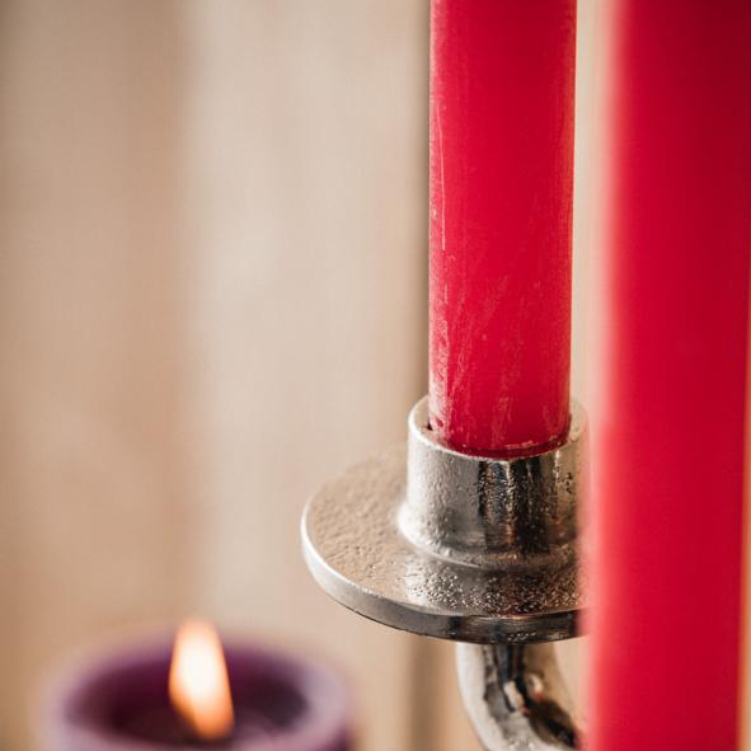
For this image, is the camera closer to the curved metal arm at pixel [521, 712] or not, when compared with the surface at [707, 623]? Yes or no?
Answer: no
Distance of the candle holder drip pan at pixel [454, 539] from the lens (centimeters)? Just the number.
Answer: 37.0
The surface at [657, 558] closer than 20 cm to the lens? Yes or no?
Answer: no
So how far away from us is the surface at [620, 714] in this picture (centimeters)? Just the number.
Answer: 30.7
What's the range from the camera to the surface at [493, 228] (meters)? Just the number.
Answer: 0.356
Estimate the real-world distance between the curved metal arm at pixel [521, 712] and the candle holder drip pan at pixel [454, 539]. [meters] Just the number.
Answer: 0.028
